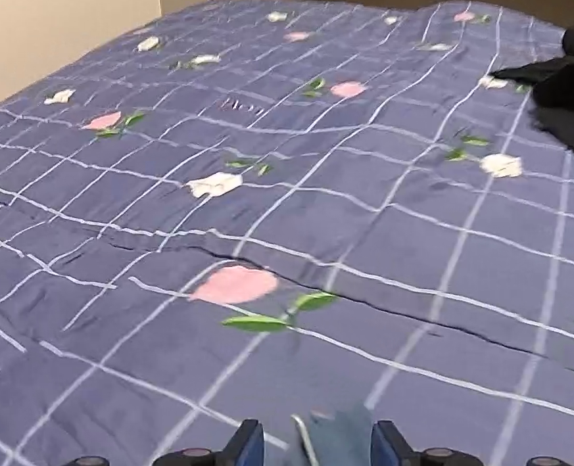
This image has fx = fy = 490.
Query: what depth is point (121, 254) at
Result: 33.8 centimeters
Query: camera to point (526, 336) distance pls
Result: 25.1 centimeters
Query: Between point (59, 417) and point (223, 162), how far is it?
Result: 27.7 centimeters
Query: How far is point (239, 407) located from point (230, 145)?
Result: 30.5 centimeters
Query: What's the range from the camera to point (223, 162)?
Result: 43.8 centimeters
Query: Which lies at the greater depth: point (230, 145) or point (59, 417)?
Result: Point (230, 145)
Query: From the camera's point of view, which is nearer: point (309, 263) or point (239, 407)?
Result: Point (239, 407)
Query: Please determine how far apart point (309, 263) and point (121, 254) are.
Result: 13.8 centimeters
